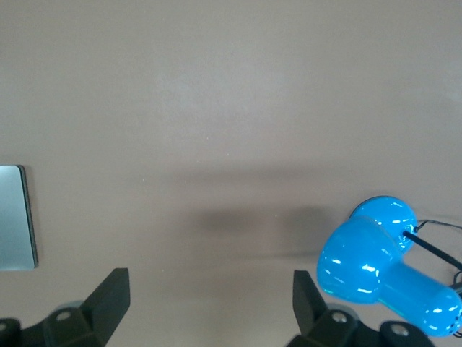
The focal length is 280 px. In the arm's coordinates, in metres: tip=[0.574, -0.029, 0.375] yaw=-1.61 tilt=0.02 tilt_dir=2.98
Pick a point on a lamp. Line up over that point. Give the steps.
Lamp: pixel (362, 267)
Spot straight below the gripper: (225, 178)
Offset right in the image ~ 0.159 m
Offset up in the image ~ -0.069 m
Image right, in the arm's axes = (cos(yaw), sin(yaw)) = (cos(-1.61), sin(-1.61)) = (-0.039, -0.999)
Image up, in the arm's axes = (-sin(yaw), cos(yaw)) = (0.999, -0.039)
Move = offset right * image right + offset up * image up = 0.159 * (-0.039, -0.999) + (-0.069) * (0.999, -0.039) = (-0.075, -0.156) m
New position = tip + move = (0.574, -0.029) + (-0.075, -0.156) = (0.499, -0.185) m
Distance to move = sqrt((-0.075)**2 + (-0.156)**2) = 0.173 m
Lined up to begin with (within 0.02 m)? 0.173 >= 0.02, so no
